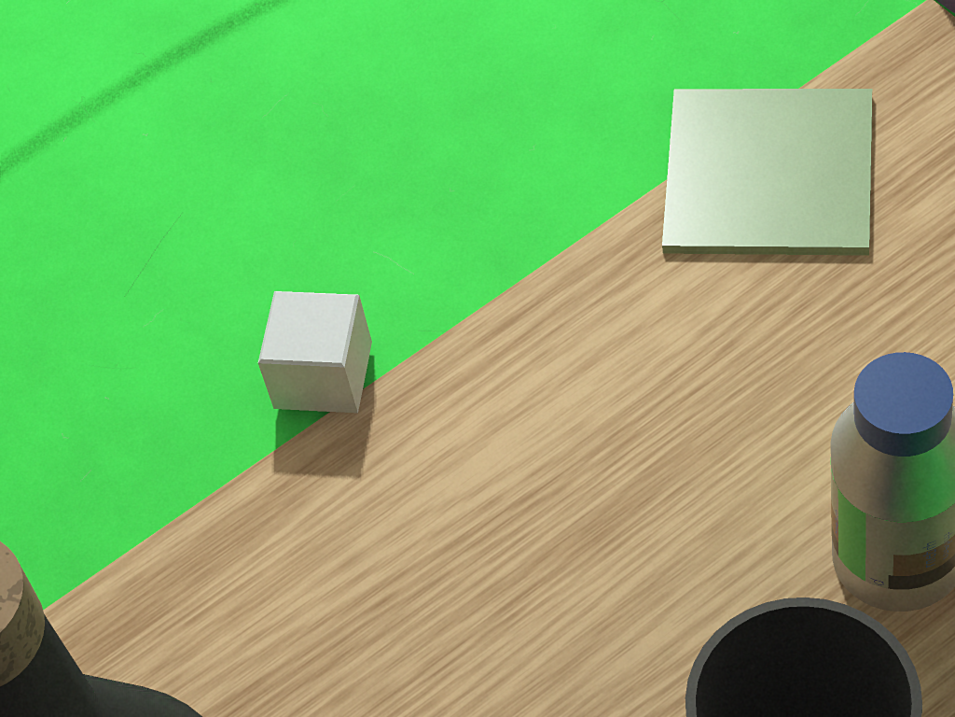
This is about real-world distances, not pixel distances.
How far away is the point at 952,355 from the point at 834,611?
0.586 ft

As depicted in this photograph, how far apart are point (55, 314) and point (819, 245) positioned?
289mm

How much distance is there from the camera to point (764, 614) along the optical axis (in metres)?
0.737

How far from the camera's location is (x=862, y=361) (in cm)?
88.6

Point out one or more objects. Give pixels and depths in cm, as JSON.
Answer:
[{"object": "tile", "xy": [769, 172], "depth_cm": 93.3}, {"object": "block", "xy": [315, 351], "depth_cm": 87.9}]

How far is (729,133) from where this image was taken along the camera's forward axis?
0.946m

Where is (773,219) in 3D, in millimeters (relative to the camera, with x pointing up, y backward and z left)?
(51, -920, -110)

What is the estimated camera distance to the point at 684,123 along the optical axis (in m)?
0.951

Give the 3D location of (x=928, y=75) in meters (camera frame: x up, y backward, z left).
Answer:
(0.109, -0.957, -0.174)

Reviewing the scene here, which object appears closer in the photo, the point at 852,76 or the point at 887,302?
the point at 887,302

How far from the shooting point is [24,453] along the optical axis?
2.990ft

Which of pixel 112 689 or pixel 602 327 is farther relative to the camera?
pixel 602 327

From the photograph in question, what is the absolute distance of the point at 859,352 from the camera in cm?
88.8

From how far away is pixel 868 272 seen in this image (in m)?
0.907

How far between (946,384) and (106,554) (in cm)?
30.7

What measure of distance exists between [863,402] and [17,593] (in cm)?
32.4

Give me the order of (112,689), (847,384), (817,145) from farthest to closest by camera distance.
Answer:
(817,145) > (847,384) > (112,689)

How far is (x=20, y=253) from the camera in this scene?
3.168 feet
